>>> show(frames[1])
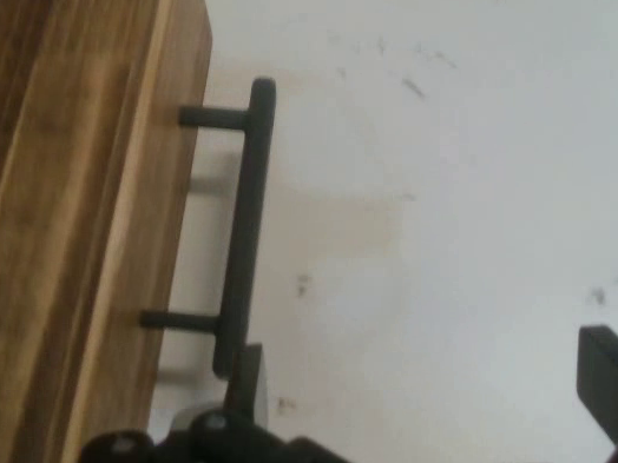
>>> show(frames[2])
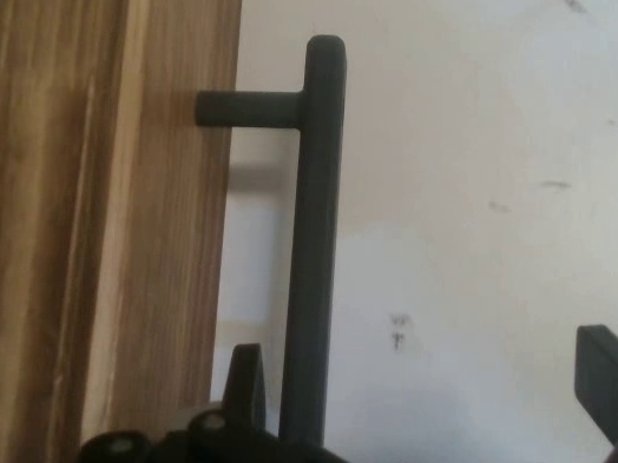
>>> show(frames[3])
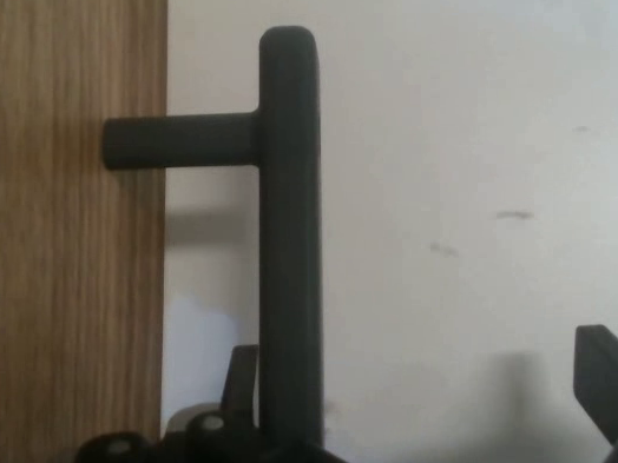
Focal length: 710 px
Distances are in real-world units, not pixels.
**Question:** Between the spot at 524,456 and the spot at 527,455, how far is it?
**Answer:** 0.001m

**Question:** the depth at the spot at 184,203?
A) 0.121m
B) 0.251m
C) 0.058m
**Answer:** B)

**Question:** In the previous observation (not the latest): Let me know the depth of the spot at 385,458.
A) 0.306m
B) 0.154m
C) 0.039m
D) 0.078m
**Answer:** A)

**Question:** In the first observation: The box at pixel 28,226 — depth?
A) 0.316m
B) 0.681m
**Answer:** A)

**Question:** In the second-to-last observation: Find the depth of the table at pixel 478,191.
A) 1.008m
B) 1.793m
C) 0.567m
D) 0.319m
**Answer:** D)

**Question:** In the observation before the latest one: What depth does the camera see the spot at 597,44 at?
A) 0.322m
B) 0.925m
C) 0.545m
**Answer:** A)

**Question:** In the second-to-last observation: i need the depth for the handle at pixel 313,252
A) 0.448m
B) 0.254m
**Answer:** B)

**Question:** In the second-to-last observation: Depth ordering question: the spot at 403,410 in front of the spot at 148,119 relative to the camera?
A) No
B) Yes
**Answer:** A)

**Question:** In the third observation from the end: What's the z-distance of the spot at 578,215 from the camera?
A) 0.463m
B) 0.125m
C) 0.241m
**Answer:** A)

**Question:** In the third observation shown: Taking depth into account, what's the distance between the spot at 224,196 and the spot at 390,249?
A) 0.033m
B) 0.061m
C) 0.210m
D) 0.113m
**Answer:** B)

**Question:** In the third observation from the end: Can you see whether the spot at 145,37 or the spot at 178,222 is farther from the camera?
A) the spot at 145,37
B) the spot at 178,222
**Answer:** B)

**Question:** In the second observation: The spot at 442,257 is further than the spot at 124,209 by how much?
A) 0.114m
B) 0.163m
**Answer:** A)

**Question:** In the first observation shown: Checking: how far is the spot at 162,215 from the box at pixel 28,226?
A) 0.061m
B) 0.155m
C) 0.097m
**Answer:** C)

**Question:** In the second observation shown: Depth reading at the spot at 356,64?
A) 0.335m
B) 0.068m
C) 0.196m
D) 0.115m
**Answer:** A)

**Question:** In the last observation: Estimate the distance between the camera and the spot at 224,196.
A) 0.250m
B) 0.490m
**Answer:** A)

